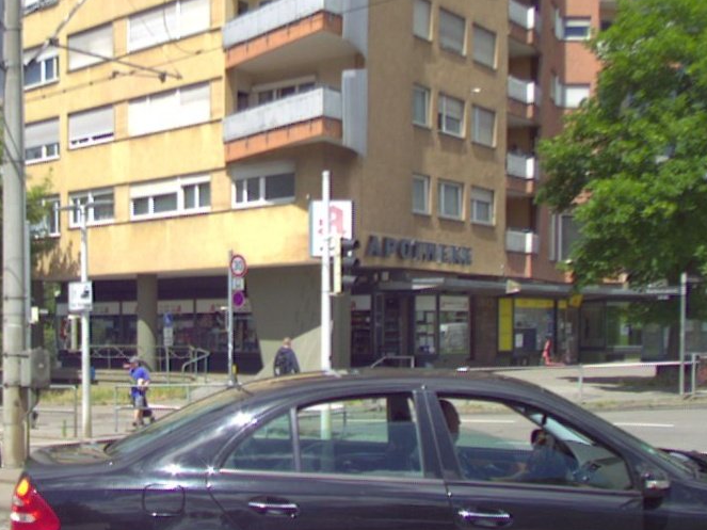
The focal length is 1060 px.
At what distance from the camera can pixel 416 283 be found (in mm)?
34610

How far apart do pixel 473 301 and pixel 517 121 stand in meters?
7.66

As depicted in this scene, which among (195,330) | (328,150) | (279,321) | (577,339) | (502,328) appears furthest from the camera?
(577,339)

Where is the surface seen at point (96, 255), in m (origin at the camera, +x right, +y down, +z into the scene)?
(-8.88, -0.40, 36.32)

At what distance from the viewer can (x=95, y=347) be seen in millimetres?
41336

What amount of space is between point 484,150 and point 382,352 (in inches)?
364

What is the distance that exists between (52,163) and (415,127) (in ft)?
42.5

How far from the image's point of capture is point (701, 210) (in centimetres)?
3178

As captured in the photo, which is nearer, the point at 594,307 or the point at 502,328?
the point at 502,328

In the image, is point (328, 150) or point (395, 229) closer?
point (328, 150)

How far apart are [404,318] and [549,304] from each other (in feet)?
32.9

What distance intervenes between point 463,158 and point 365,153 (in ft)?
22.7

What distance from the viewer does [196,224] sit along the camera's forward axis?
110ft

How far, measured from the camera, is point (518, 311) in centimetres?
4286

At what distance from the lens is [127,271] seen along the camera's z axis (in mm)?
35367

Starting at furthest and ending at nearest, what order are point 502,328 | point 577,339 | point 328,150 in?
point 577,339, point 502,328, point 328,150

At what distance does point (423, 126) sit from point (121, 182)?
10105mm

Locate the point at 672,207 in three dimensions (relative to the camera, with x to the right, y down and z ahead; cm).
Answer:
(710, -122, 2663)

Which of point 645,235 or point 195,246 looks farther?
point 195,246

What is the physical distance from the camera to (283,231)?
31.4 meters

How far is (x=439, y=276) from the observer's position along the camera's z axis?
3715 centimetres

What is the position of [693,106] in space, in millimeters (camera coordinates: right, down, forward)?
(8034, -3696, 28601)

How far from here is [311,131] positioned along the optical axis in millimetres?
29505
